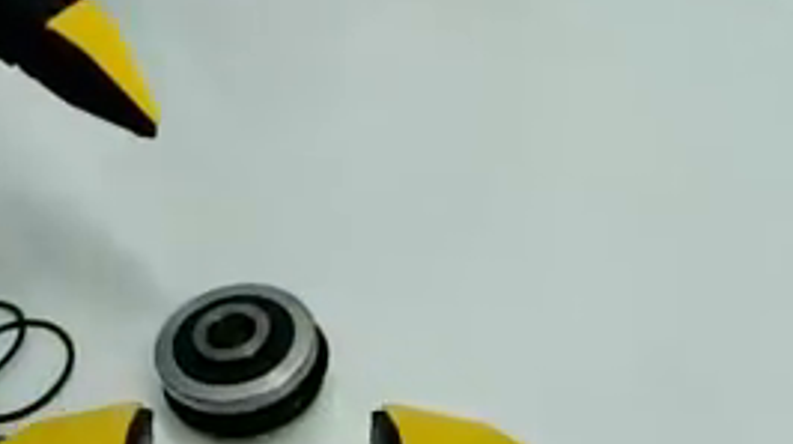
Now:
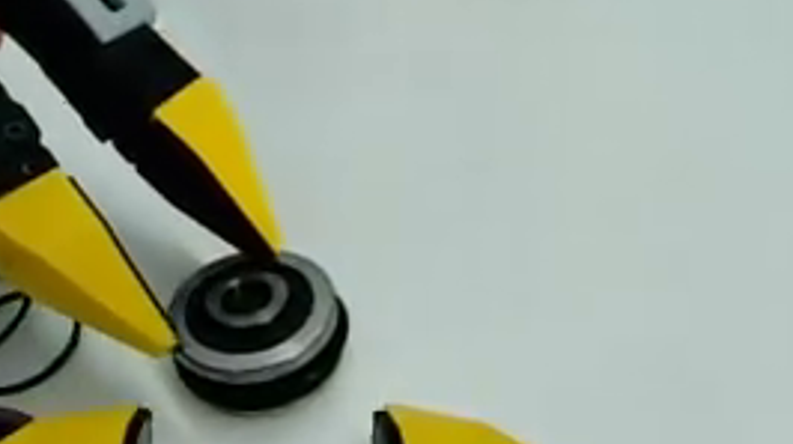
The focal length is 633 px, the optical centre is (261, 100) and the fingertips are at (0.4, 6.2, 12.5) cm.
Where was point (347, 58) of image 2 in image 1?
[331, 81]
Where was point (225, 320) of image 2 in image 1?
[210, 354]
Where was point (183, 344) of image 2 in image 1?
[171, 376]
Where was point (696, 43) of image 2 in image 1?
[681, 62]
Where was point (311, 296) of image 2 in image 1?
[292, 329]
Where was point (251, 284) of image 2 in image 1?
[235, 318]
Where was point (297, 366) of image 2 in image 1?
[280, 396]
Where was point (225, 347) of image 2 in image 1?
[210, 379]
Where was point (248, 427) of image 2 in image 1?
out of view
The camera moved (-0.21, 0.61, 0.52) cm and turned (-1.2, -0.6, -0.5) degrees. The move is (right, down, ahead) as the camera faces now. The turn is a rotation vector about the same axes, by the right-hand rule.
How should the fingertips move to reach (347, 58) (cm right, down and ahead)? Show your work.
In image 1: (331, 81)
Lens distortion: too large to triangulate
Estimated depth ≈ 30.7 cm
Right of the camera = (x - centre x) · depth / focal length = (347 - 261) · 30.7 / 633 = 4.2 cm
Down from the camera = (y - centre y) · depth / focal length = (58 - 100) · 30.7 / 633 = -2.0 cm
From the fingertips = (right, down, depth) - fingertips = (4.2, -2.0, 30.7) - (0.4, 6.2, 12.5) = (3.8, -8.2, 18.2) cm
Between the fingers? no
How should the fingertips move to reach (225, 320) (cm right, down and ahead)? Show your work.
In image 1: (210, 354)
Lens distortion: too large to triangulate
Estimated depth ≈ 13.9 cm
Right of the camera ≈ -0.8 cm
Down from the camera ≈ 5.0 cm
From the fingertips = (right, down, depth) - fingertips = (-0.8, 5.0, 13.9) - (0.4, 6.2, 12.5) = (-1.2, -1.2, 1.4) cm
Between the fingers? maybe
